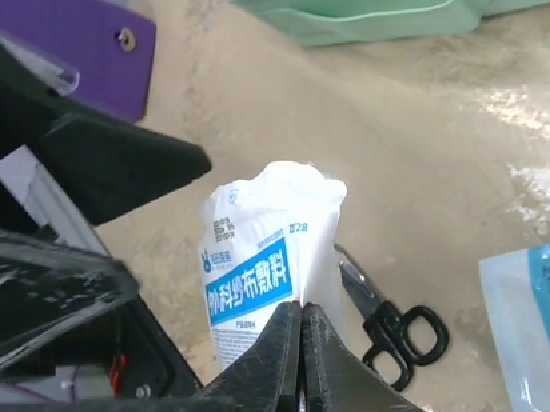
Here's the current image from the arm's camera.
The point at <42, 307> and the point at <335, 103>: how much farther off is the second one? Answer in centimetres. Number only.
20.7
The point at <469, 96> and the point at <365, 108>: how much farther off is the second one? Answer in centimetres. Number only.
5.2
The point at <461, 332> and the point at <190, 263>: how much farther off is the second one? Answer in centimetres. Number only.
18.0
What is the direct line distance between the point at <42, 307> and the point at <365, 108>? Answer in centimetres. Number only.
25.1
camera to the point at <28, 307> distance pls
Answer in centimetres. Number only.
16.8
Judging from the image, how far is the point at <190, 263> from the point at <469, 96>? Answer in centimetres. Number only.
27.1
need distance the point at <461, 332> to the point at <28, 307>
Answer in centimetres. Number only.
22.0
